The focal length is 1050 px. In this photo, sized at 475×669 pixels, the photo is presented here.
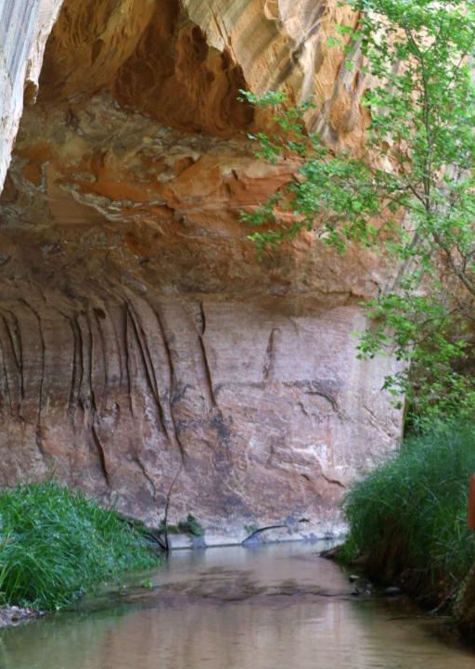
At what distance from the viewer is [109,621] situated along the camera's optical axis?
321 inches

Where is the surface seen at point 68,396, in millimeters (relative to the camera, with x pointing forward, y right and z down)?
(16626, -2663, 974)

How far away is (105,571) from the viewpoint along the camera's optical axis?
10.7 m

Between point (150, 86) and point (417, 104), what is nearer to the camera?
point (417, 104)

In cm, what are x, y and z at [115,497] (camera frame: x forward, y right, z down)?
(1594, -183, 245)

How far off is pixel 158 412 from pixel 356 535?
21.5ft

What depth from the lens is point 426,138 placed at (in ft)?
30.3

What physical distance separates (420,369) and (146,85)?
15.9ft

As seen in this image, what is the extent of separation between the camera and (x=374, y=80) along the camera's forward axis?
45.6ft

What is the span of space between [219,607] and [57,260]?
8.41m

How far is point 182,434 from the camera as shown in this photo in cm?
1650

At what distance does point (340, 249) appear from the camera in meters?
10.2

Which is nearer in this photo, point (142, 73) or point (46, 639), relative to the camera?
point (46, 639)

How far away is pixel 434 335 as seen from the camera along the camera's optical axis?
9.78 metres

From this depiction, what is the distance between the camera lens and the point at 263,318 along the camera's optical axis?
16.9m

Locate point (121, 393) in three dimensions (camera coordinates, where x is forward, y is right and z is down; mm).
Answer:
(16557, -1826, 928)

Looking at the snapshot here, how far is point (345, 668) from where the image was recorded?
6.28m

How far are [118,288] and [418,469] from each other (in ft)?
27.1

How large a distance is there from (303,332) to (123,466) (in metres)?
3.59

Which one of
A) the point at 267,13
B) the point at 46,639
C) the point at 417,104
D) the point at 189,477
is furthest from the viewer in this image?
the point at 189,477

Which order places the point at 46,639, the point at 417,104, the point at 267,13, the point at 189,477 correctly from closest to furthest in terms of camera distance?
the point at 46,639
the point at 417,104
the point at 267,13
the point at 189,477

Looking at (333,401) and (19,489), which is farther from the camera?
(333,401)

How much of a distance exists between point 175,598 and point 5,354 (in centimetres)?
823
